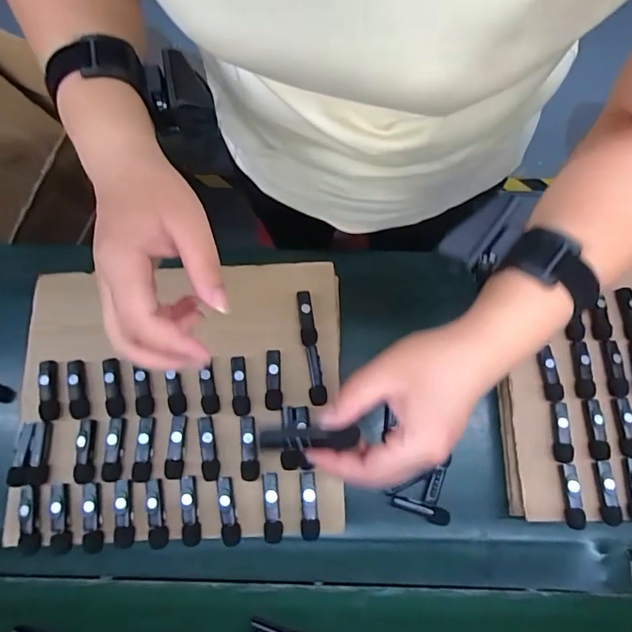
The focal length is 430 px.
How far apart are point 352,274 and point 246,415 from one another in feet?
0.807

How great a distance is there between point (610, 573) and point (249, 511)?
40.1 cm

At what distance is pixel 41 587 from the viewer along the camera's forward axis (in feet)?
1.637

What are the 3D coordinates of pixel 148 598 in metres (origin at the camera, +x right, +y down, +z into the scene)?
(-0.193, 0.327, 0.498)

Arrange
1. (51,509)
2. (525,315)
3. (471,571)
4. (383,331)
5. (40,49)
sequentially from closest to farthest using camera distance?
(525,315) < (40,49) < (51,509) < (471,571) < (383,331)

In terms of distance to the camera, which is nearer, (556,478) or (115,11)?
(115,11)

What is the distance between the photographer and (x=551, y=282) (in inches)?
10.43

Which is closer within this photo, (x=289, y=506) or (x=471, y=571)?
(x=289, y=506)

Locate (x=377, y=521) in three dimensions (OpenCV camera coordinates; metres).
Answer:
(0.072, 0.241, 0.500)

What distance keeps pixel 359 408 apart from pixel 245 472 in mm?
236

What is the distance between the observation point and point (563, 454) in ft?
1.514

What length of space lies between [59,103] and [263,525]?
398 millimetres

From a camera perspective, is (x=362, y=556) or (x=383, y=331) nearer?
(x=362, y=556)

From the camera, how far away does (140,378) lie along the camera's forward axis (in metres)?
0.471

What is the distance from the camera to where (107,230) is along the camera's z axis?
249mm

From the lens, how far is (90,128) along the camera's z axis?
27.9cm

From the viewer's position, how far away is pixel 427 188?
1.345ft

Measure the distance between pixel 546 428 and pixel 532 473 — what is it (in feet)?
0.171

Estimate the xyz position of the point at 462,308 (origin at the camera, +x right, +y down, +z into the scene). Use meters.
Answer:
(0.200, -0.010, 0.584)

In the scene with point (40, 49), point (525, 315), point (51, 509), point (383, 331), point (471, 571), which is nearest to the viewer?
point (525, 315)

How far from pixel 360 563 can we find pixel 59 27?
56.9cm

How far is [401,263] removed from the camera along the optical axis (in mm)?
594

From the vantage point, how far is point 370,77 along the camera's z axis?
233 mm
